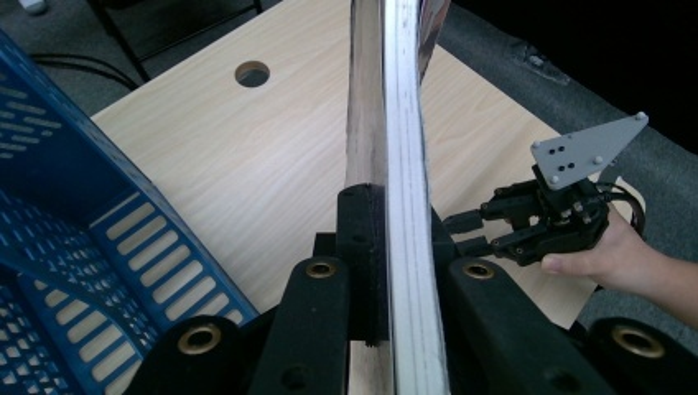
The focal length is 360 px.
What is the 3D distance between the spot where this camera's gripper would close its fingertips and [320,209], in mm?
325

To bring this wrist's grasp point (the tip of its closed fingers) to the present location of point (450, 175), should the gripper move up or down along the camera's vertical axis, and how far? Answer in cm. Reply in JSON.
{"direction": "up", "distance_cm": 3.7}

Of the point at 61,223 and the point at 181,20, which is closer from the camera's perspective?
the point at 61,223

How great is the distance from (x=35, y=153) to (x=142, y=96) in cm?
20.5

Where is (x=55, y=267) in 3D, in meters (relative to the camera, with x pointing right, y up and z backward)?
(-0.221, -0.052, -0.266)

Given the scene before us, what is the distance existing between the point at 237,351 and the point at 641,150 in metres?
1.603

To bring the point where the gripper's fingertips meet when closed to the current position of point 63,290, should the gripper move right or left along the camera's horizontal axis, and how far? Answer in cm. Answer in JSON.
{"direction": "left", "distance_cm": 21.4}

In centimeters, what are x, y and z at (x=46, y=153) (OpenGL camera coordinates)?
(-26.8, 3.9, -31.4)

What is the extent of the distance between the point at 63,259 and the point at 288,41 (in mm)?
406

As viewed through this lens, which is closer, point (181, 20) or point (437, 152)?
point (437, 152)

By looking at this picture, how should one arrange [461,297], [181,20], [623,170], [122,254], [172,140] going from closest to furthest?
[461,297], [122,254], [172,140], [623,170], [181,20]

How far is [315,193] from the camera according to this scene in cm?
44.3

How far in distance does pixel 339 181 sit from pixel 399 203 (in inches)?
15.19

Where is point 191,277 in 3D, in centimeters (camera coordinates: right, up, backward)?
(-17.3, -8.8, -39.3)

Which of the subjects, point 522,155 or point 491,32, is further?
point 491,32

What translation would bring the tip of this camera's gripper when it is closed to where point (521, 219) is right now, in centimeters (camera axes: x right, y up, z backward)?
(16.6, -1.5, -25.0)

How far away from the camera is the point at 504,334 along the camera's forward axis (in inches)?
2.19

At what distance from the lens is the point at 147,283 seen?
387 millimetres

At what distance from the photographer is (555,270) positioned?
0.322 metres

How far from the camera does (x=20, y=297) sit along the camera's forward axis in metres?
0.370

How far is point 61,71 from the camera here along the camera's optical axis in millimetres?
1322

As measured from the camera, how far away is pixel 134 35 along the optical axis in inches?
54.15

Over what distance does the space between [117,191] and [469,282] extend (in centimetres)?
45.1

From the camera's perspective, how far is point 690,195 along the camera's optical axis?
46.92 inches

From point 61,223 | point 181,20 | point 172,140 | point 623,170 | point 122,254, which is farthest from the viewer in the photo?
point 181,20

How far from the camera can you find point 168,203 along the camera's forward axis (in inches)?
16.24

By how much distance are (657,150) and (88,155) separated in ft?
5.356
